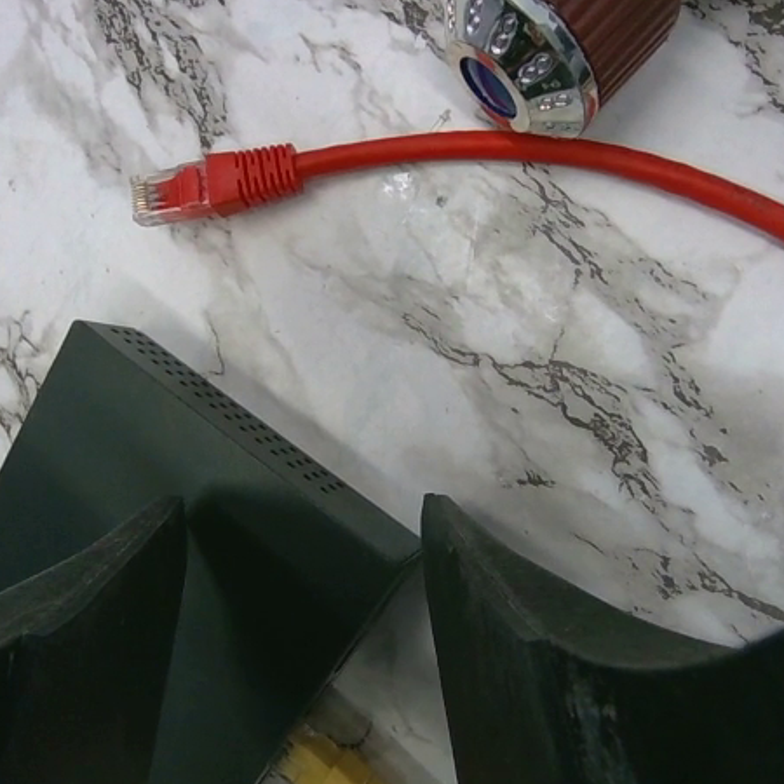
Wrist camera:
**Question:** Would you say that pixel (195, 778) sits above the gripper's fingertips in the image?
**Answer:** No.

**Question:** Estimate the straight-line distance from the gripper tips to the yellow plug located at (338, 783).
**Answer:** 6.3 centimetres.

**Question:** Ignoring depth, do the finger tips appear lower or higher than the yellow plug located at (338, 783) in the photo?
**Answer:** Higher.

